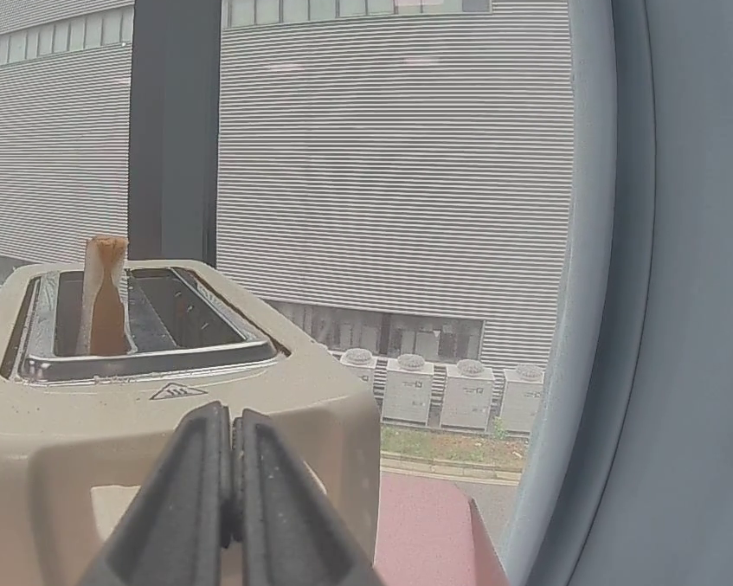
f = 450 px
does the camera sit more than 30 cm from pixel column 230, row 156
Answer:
yes
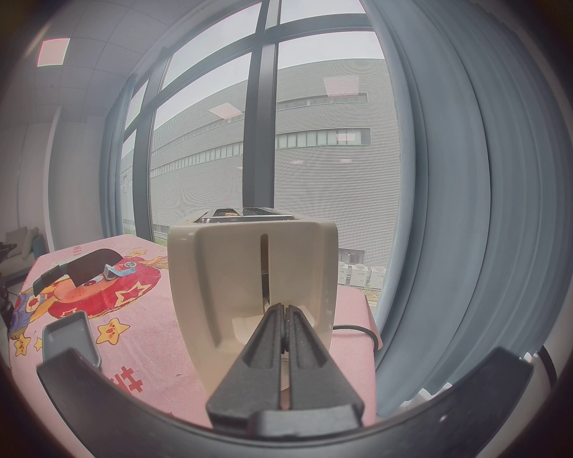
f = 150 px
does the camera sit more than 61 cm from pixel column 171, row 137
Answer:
yes
